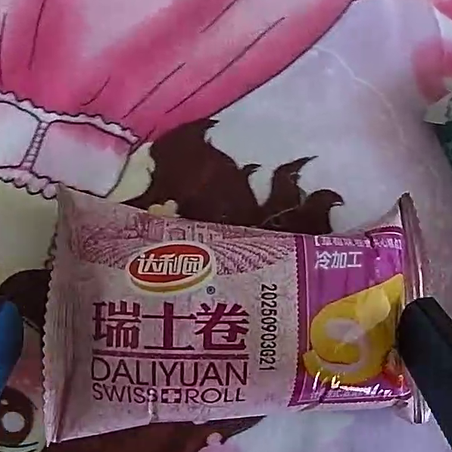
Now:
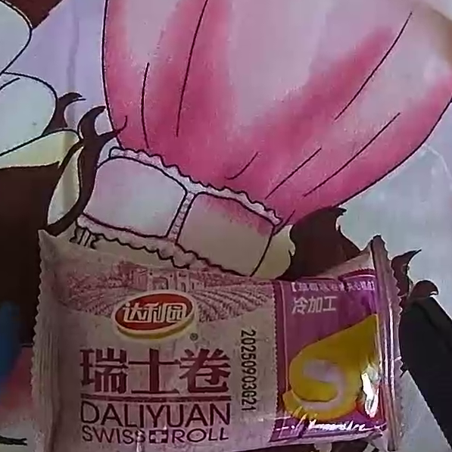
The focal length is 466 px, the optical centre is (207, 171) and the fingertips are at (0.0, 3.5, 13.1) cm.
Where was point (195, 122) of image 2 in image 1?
[48, 58]
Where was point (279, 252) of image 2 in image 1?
[138, 170]
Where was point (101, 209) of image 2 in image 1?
out of view
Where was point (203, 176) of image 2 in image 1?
[57, 105]
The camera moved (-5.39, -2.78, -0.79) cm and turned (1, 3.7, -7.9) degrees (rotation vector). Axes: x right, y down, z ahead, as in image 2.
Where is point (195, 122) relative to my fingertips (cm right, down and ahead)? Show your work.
Same point in image 1: (48, 58)
Lens distortion: large, but it mostly cancels out here
With the camera's turn undone = (48, 58) rotated by (-1, -3.7, 7.9) degrees = (32, 41)
Shift in x = 32 − 195 = -163 px
Pixels from centre = 32 − 207 = -175 px
Depth = (focal length × move right − pixels from centre × move ahead) / shift = (466 × (-5.39) − (-175) × (-0.79)) / (-163) = (-2511.74 − 138.25) / (-163) = -2649.99 / (-163) = 16.3 cm
Right of the camera = (x − centre x) × depth / focal length = (195 − 207) × 16.3 / 466 = -0.4 cm
Down from the camera = (y − centre y) × depth / focal length = (122 − 171) × 16.3 / 466 = -1.7 cm
From the fingertips = (right, down, depth) − fingertips = (-0.4, -1.7, 16.3) − (0.0, 3.5, 13.1) = (-0.4, -5.2, 3.2) cm
Between the fingers? no
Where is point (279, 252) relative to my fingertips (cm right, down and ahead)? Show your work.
Same point in image 1: (138, 170)
Lens distortion: small
With the camera's turn undone = (138, 170) rotated by (-1, -3.7, 7.9) degrees = (107, 166)
Shift in x = 107 − 279 = -172 px
Pixels from centre = 107 − 207 = -100 px
Depth = (focal length × move right − pixels from centre × move ahead) / shift = (466 × (-5.39) − (-100) × (-0.79)) / (-172) = (-2511.74 − 79) / (-172) = -2590.74 / (-172) = 15.1 cm
Right of the camera = (x − centre x) × depth / focal length = (279 − 207) × 15.1 / 466 = 2.3 cm
Down from the camera = (y − centre y) × depth / focal length = (252 − 171) × 15.1 / 466 = 2.6 cm
From the fingertips = (right, down, depth) − fingertips = (2.3, 2.6, 15.1) − (0.0, 3.5, 13.1) = (2.3, -0.9, 2.0) cm
Between the fingers? no
